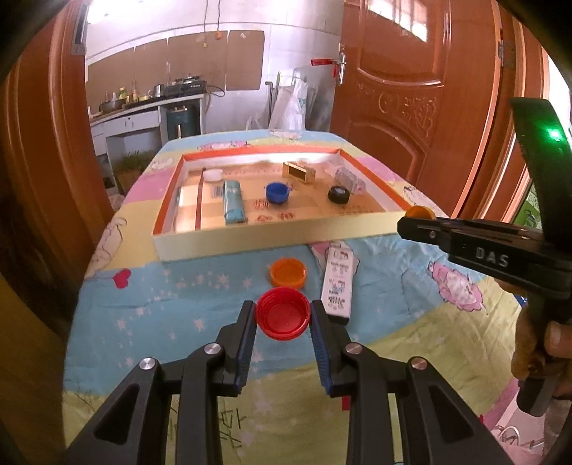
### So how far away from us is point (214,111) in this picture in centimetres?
roughly 164.1 cm

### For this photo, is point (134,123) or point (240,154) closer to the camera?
point (240,154)

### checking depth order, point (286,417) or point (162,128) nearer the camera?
point (286,417)

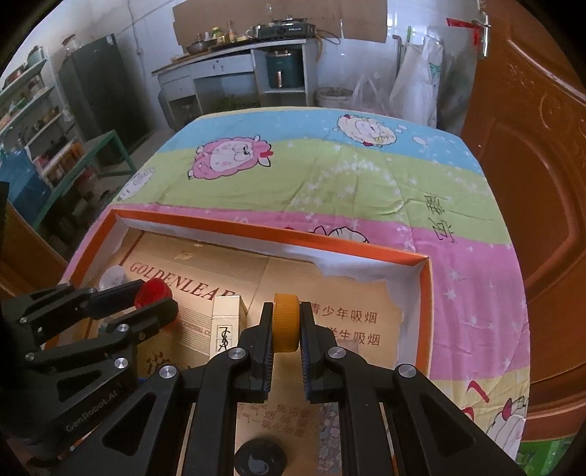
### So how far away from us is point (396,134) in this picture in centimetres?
roughly 27.8 cm

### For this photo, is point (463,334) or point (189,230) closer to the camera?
point (463,334)

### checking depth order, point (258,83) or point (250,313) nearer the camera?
point (250,313)

